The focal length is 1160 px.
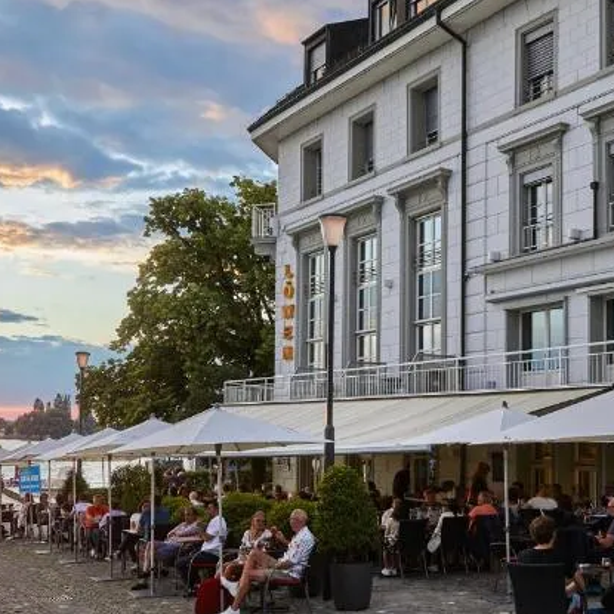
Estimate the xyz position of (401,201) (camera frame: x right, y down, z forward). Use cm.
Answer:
(257, -286, 3152)

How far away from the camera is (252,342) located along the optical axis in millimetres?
45914

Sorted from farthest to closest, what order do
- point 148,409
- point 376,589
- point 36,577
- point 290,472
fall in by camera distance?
1. point 148,409
2. point 290,472
3. point 36,577
4. point 376,589

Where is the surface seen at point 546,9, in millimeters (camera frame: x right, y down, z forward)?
(5334, -6620, 25616)

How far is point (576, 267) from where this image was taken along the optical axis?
24.1 meters

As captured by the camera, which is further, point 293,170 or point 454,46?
point 293,170

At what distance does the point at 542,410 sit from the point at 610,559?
15.8 feet

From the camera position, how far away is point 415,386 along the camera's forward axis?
29293mm

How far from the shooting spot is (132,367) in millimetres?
46766

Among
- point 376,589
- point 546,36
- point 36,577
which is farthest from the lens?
point 546,36

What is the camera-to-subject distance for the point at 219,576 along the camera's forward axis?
14401 mm

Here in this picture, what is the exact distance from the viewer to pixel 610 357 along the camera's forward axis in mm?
22949

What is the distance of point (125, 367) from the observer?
4706cm

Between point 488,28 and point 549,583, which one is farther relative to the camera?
point 488,28

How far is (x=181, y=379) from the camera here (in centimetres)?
4622

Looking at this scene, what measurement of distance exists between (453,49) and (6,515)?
16.6m

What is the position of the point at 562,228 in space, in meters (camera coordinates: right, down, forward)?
(5.46, -1.67, 24.68)

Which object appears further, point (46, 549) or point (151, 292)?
point (151, 292)

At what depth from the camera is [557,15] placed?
82.9 ft

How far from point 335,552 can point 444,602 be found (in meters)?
1.57

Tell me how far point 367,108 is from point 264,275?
1456 centimetres

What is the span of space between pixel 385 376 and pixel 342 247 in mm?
5427

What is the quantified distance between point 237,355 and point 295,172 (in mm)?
10583
